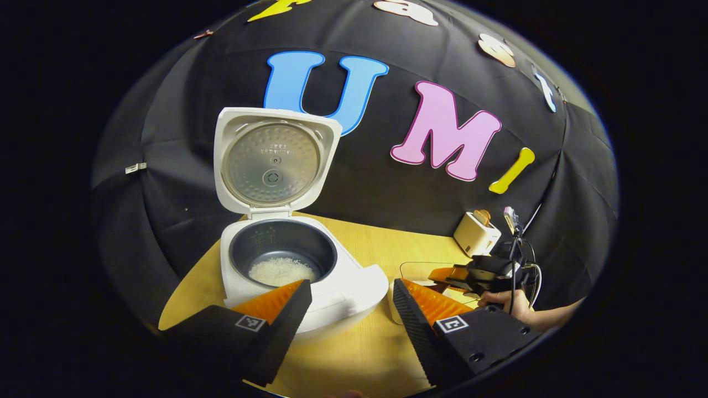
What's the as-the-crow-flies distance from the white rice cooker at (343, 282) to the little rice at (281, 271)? approx. 21.5cm
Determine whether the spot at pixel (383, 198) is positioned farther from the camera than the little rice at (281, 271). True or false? true
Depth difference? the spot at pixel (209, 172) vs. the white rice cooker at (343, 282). approx. 27.5cm
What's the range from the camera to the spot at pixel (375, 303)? approx. 19.1cm
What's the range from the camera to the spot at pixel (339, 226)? approx. 68.9cm
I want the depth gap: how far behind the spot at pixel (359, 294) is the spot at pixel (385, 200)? approx. 42.6cm
